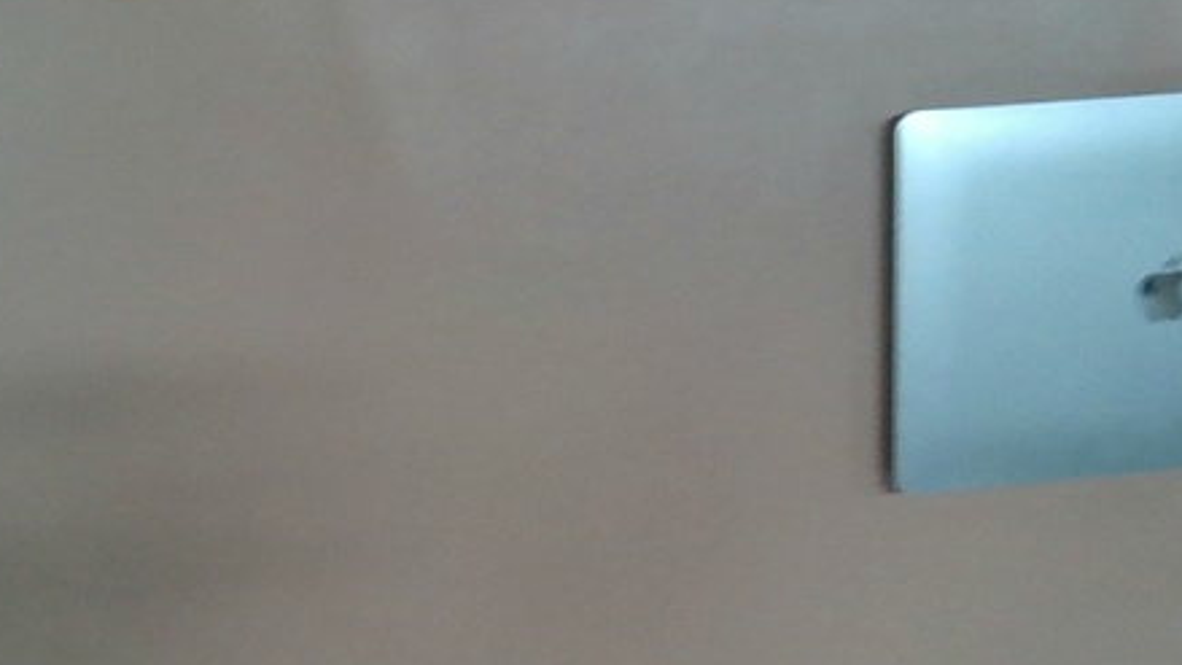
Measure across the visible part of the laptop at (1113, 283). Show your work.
Actual span ≈ 21.0 cm
Edges: (1101, 101), (1127, 471)
Span in the image = sqrt((1127 - 1101)^2 + (471 - 101)^2) = 371 px
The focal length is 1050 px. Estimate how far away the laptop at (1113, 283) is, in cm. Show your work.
Distance = focal length * actual span / span in the image = 1050 * 21.0 / 371 = 59.4 cm
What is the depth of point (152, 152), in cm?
52.1
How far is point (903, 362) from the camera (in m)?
0.572
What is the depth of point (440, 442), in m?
0.564
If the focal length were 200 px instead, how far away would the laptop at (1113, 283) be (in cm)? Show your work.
Distance = focal length * actual span / span in the image = 200 * 21.0 / 371 = 11.3 cm
